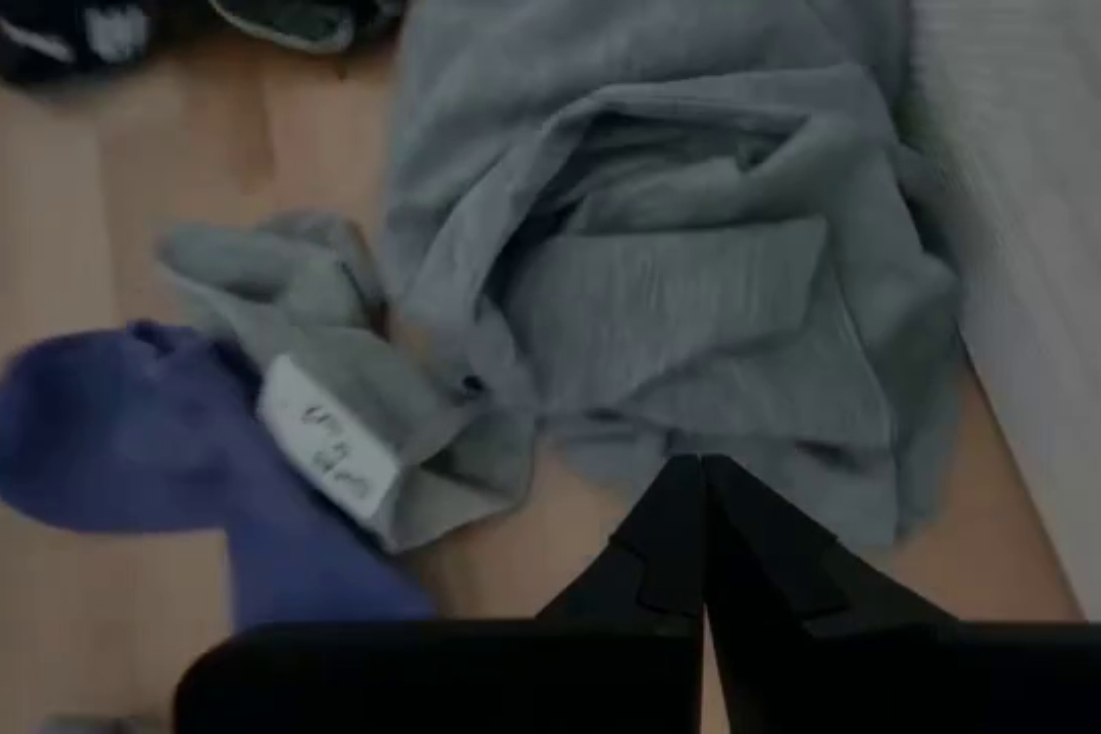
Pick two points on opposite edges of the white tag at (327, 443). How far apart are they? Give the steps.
Physical size: about 5.1 cm
Endpoints: (263, 383), (384, 496)
Size in pixels = sqrt((384 - 263)^2 + (496 - 383)^2) = 166 px
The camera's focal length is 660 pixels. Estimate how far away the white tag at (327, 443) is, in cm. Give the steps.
Distance = focal length * physical size / size in pixels = 660 * 5.1 / 166 = 20.3 cm
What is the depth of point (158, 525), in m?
0.263
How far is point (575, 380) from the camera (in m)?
0.182
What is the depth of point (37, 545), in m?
0.269
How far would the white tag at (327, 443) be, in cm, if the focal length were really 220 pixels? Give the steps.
Distance = focal length * physical size / size in pixels = 220 * 5.1 / 166 = 6.8 cm
